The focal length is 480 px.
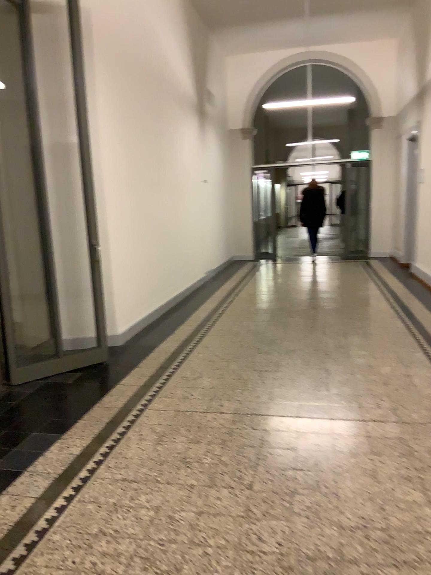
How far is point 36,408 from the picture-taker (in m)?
3.24

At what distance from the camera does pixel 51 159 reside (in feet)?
14.5

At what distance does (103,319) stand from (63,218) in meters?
1.07

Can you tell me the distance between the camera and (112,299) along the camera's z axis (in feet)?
14.4

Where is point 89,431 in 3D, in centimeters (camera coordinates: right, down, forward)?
(-76, 91, 289)

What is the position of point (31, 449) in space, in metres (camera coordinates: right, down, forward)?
(-1.06, 0.97, 2.77)

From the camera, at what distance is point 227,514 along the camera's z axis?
2.11m

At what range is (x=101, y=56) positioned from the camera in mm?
4375

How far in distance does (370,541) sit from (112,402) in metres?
1.93

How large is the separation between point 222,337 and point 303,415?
5.41ft

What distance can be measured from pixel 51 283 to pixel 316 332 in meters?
2.60

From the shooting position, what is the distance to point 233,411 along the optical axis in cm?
314

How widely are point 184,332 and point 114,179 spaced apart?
5.32 feet

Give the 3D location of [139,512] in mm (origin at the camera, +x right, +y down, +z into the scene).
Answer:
(-340, 1042, 2156)

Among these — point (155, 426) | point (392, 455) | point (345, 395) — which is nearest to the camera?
point (392, 455)

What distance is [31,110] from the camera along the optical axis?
14.2 ft

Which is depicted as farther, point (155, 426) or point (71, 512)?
point (155, 426)

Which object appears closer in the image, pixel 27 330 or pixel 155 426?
pixel 155 426

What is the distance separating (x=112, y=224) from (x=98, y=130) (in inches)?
34.1

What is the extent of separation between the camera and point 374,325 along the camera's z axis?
4789 mm

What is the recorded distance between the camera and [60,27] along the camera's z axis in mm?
4211

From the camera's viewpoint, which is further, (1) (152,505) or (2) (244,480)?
(2) (244,480)

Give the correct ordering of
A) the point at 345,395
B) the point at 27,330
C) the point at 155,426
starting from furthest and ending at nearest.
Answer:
1. the point at 27,330
2. the point at 345,395
3. the point at 155,426
